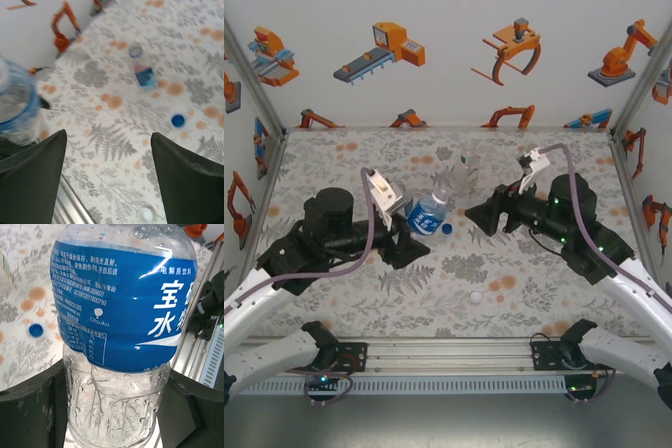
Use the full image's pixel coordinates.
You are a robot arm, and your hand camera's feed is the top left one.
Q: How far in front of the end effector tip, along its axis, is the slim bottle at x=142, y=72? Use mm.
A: That'd be 257mm.
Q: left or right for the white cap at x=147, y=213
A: That's right.
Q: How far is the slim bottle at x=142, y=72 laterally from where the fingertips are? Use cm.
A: Roughly 7.3cm to the right for the slim bottle at x=142, y=72.
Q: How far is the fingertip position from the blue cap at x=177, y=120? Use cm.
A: 33.4cm, roughly.
